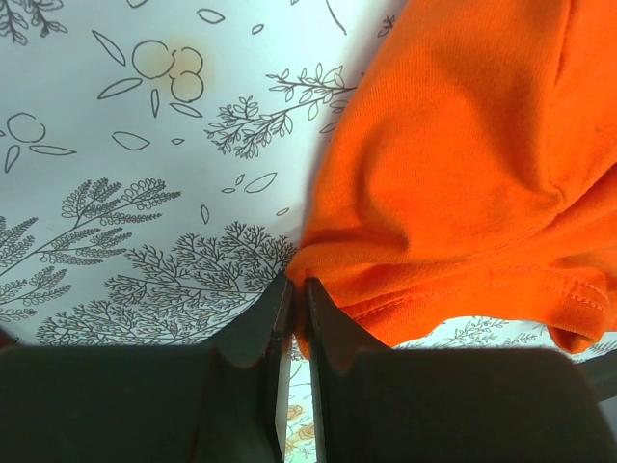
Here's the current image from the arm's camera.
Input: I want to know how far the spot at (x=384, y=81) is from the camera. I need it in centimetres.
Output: About 10.2 centimetres.
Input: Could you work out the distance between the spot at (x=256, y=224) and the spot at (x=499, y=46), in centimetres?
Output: Approximately 8.7 centimetres.
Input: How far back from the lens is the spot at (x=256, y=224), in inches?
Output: 5.1 inches or so.
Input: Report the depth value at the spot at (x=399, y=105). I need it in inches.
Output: Its depth is about 4.2 inches.
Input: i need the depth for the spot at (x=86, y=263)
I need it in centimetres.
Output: I'd say 12.5 centimetres.
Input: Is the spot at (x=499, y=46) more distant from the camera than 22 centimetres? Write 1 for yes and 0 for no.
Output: 0
